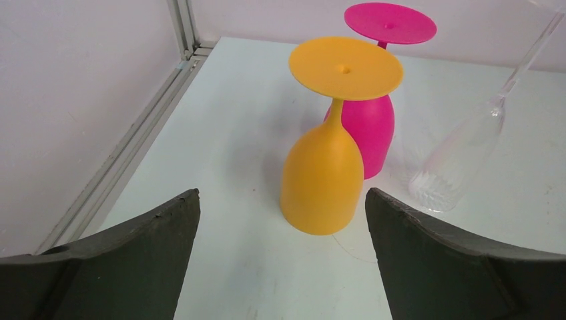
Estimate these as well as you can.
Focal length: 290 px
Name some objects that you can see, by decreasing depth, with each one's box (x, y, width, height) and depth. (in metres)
pink wine glass: [342, 3, 95, 176], 0.285 m
clear wine glass: [408, 6, 157, 206], 0.282 m
yellow wine glass: [280, 37, 123, 198], 0.239 m

